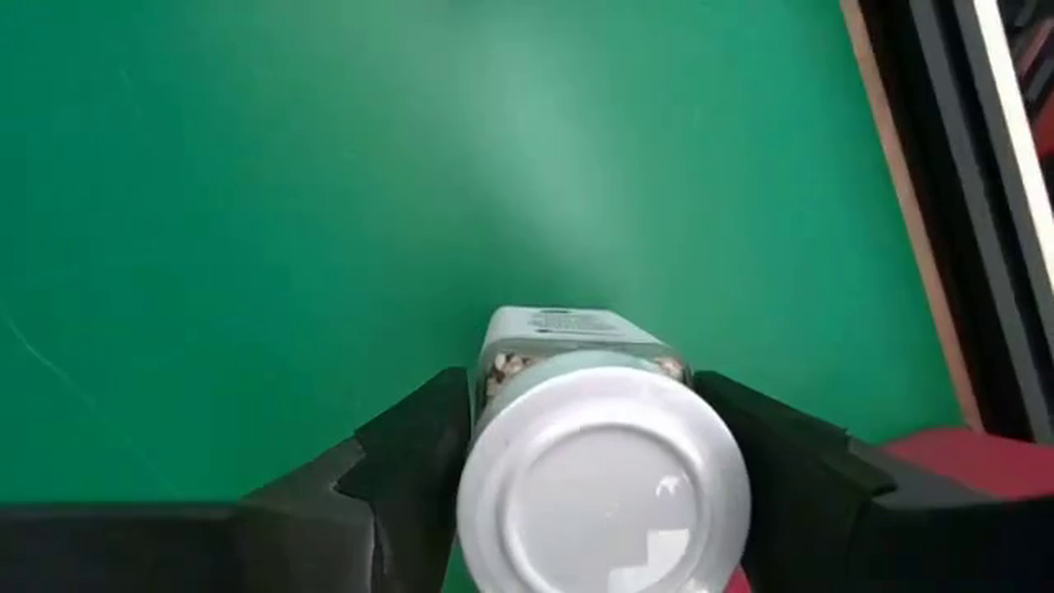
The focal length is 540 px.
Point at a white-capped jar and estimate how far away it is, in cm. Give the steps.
Position in the image: (605, 491)
Edges: (471, 450), (738, 450)
Span in the image = 738 - 471 = 267 px
Real span ≈ 3.8 cm
Distance = focal length · real span / span in the image = 540 · 3.8 / 267 = 7.7 cm
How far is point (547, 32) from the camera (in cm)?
17.5
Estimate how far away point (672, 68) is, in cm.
17.7
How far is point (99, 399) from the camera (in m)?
0.178
